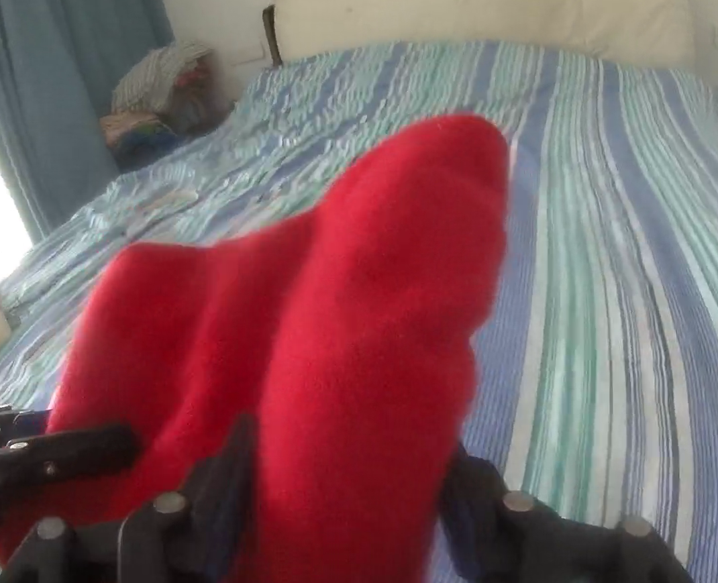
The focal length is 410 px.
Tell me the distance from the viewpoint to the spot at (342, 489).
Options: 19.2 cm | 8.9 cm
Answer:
8.9 cm
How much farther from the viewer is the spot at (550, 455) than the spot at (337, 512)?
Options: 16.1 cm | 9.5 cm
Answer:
16.1 cm
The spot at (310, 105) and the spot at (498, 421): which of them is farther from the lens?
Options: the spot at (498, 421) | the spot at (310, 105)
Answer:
the spot at (310, 105)
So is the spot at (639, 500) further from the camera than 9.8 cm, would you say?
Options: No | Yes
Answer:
Yes
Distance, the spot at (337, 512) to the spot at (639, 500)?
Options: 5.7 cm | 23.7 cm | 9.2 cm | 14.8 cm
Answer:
23.7 cm
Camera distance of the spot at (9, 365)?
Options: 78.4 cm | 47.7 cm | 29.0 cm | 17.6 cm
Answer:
47.7 cm
